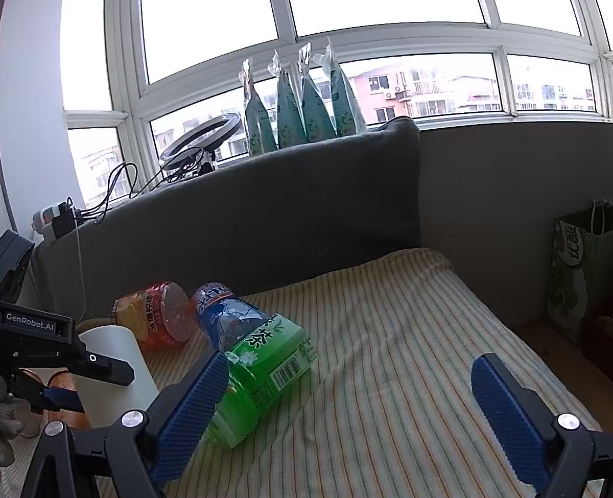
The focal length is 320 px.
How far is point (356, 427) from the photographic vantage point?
0.200 m

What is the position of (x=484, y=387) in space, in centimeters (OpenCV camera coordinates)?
(5.9, 4.7, 8.6)

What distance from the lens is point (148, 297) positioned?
353 mm

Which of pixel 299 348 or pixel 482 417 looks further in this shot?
pixel 299 348

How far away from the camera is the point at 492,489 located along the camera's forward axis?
0.117 metres

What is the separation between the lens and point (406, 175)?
443 mm

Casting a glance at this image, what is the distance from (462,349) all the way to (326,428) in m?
0.133

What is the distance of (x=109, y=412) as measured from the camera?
0.174 meters

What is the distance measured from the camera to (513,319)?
534 mm

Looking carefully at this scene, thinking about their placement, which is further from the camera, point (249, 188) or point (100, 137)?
point (100, 137)

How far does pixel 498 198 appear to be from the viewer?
0.454 meters

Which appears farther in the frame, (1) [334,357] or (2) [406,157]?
(2) [406,157]

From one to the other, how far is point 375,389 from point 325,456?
0.072m

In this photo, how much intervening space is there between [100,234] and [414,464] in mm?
575

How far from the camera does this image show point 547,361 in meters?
0.432

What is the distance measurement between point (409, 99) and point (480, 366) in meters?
1.259

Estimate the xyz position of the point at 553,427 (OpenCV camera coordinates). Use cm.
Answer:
(6.1, 4.5, 5.1)

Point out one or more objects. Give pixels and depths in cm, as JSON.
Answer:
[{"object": "grey backrest", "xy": [254, 220], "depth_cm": 47.6}, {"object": "white cup", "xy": [116, 404], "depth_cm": 17.8}]
